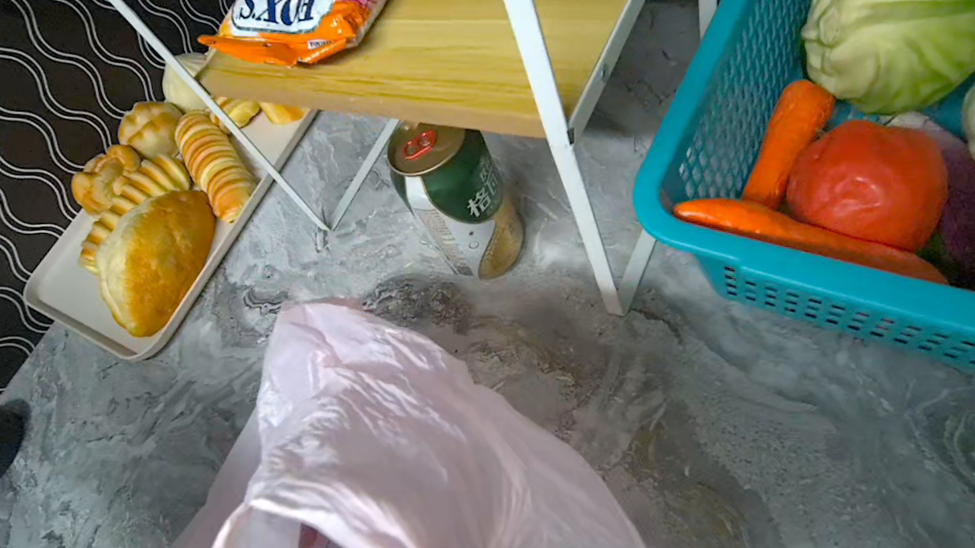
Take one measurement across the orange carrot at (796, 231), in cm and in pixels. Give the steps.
Real size ≈ 12.8 cm
Edges: (682, 202), (931, 265)
Size in pixels = √((931 - 682)² + (265 - 202)²) = 257 px
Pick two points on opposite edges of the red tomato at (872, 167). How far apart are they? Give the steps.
Real size ≈ 5.5 cm
Edges: (856, 237), (882, 126)
Size in pixels = √((882 - 856)² + (237 - 126)²) = 114 px
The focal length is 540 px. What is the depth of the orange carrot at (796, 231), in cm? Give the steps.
Depth = focal length × real size / size in pixels = 540 × 12.8 / 257 = 26.9 cm
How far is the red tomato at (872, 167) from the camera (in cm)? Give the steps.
Depth = focal length × real size / size in pixels = 540 × 5.5 / 114 = 26.1 cm
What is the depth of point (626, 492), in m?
0.315
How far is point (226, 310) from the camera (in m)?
0.505
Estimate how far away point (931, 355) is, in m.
0.283
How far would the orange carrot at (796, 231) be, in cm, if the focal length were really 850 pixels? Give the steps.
Depth = focal length × real size / size in pixels = 850 × 12.8 / 257 = 42.3 cm
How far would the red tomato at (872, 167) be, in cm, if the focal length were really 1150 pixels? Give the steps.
Depth = focal length × real size / size in pixels = 1150 × 5.5 / 114 = 55.5 cm
